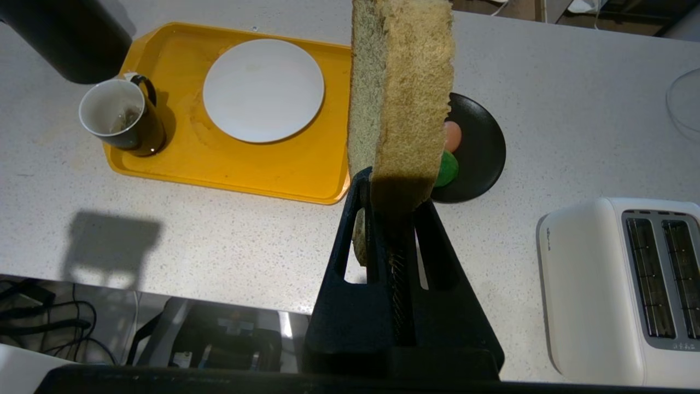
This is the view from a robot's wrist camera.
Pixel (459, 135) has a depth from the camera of 0.56 m.
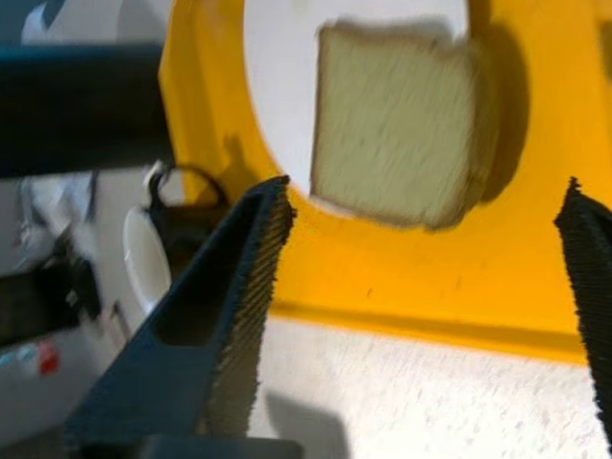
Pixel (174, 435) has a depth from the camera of 0.07 m.
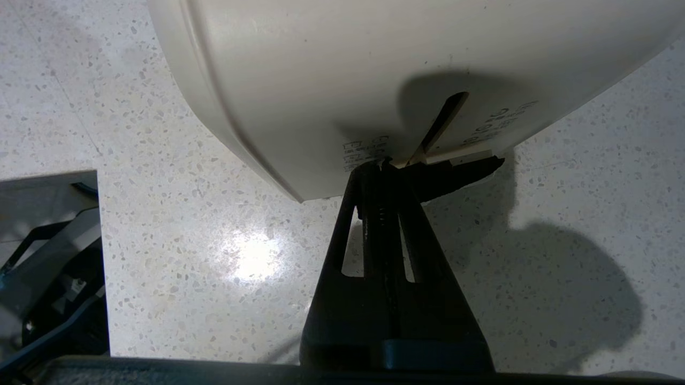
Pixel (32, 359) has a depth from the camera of 0.79 m.
